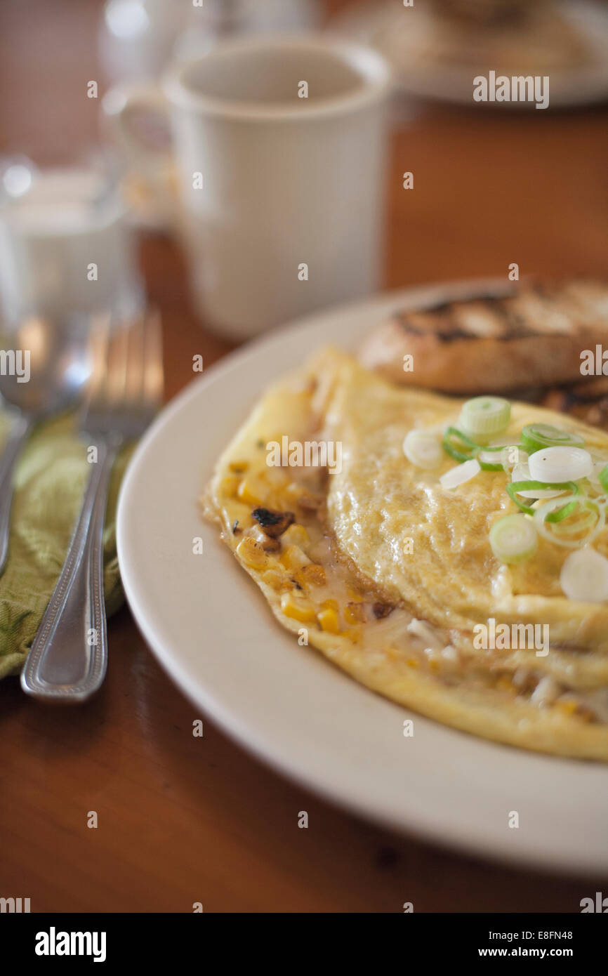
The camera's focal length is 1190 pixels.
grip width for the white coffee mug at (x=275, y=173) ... 3.9 in
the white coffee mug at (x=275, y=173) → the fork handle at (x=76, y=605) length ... 7.7 in
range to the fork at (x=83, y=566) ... 14.0 in
